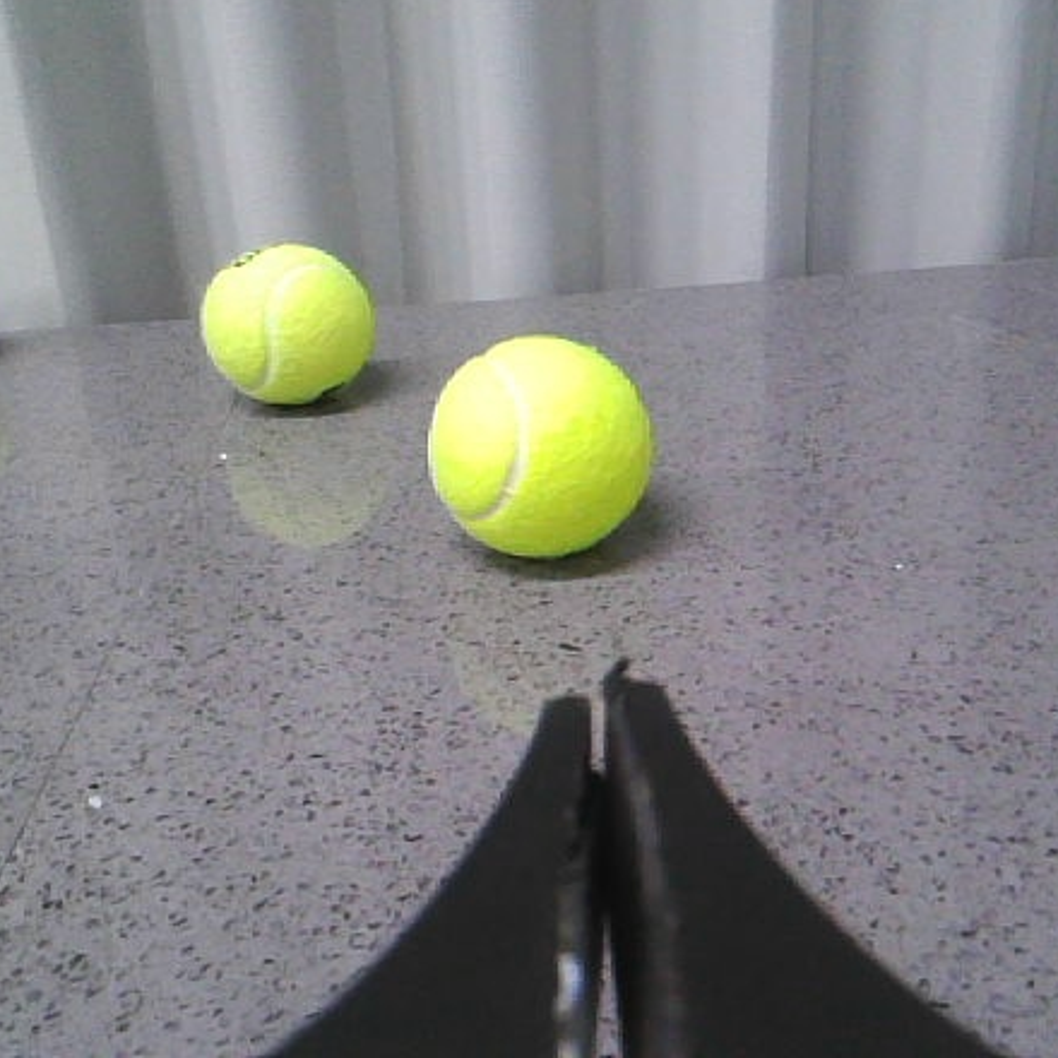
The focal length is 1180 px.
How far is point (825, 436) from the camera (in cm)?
43.7
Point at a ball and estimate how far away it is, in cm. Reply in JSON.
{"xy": [539, 446], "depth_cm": 32.4}
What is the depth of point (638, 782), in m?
0.09
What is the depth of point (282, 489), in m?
0.41
